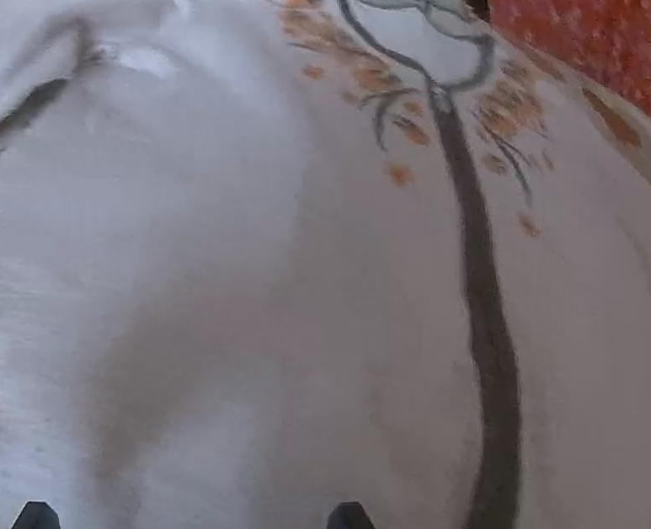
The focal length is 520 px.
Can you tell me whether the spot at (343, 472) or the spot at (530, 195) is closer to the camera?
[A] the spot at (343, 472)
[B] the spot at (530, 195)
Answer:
A
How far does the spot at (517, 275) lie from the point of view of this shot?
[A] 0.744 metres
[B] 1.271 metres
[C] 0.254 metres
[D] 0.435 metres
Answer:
C
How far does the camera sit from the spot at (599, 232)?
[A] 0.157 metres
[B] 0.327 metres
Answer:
B
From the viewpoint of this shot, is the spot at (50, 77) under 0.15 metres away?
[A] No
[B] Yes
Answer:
A
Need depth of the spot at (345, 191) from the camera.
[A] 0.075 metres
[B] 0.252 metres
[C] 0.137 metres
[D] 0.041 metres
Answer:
B
